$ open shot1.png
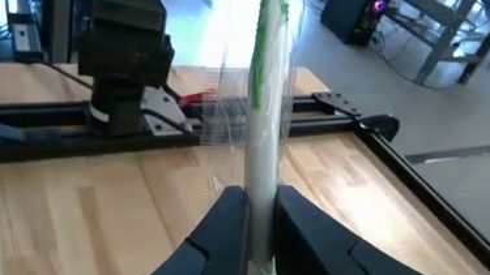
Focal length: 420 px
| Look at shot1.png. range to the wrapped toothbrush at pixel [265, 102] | 112 millimetres |
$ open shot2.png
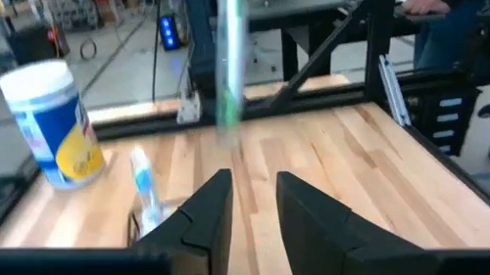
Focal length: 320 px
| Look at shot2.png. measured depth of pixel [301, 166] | 592 millimetres |
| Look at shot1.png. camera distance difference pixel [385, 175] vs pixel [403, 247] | 106 millimetres |
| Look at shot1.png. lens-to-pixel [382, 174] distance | 589 millimetres |
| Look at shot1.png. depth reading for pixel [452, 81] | 3430 millimetres |
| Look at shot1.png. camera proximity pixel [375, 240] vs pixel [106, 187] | Pixel [106, 187] |
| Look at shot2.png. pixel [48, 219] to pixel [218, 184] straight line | 564 millimetres |
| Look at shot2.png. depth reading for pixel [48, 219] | 530 millimetres |
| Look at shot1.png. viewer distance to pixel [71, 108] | 461 millimetres |
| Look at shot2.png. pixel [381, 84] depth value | 712 millimetres |
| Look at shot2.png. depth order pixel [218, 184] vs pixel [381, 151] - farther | Pixel [381, 151] |
